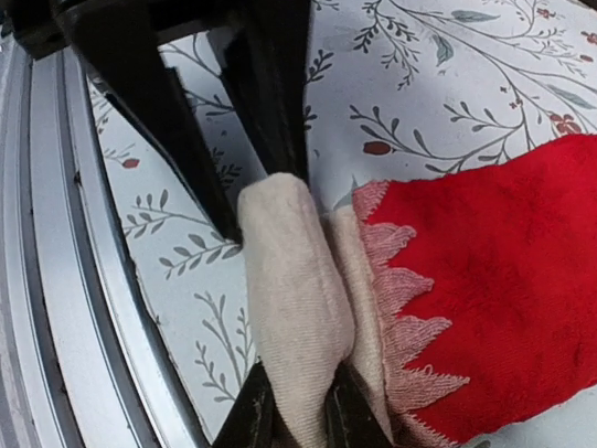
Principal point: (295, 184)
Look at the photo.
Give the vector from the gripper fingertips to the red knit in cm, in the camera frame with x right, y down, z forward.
(7.4, -3.3, 1.1)
